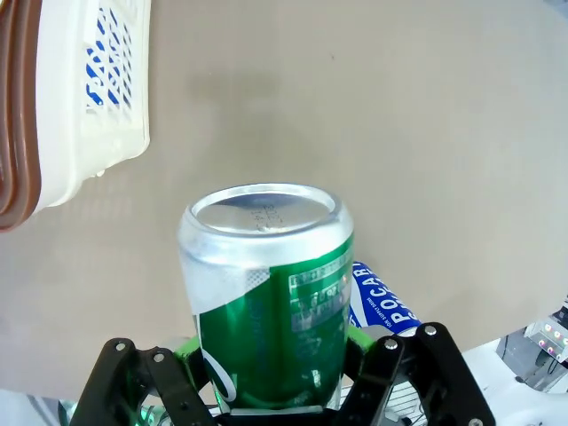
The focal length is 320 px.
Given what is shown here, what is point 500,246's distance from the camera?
400 mm

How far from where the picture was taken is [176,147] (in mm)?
279

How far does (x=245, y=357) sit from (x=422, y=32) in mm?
363

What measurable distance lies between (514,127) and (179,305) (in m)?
0.49

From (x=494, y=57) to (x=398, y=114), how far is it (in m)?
0.19

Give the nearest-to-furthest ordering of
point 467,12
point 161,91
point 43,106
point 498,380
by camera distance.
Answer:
1. point 43,106
2. point 161,91
3. point 467,12
4. point 498,380

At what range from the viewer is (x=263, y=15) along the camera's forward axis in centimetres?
25.9

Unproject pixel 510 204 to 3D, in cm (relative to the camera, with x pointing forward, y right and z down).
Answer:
(38.3, 33.3, -2.1)

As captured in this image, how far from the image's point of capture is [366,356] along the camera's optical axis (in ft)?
0.32

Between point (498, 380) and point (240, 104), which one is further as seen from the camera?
point (498, 380)

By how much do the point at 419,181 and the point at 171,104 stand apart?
0.28 m

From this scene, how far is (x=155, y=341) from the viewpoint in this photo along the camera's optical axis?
32.8cm

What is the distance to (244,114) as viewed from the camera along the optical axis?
0.28 m

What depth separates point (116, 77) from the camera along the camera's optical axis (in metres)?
0.17

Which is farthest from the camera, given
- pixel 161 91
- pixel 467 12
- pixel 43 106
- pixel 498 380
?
pixel 498 380

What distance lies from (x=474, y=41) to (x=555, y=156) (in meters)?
0.26

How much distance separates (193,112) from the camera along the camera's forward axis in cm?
27.3

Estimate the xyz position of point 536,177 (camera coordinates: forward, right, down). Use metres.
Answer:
(0.384, 0.397, -0.066)

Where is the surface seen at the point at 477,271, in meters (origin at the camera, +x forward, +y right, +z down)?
(0.401, 0.284, 0.076)

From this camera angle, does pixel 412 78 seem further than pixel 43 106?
Yes

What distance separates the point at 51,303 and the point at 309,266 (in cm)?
35.3

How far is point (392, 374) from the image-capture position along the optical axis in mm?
89

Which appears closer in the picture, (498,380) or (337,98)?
(337,98)
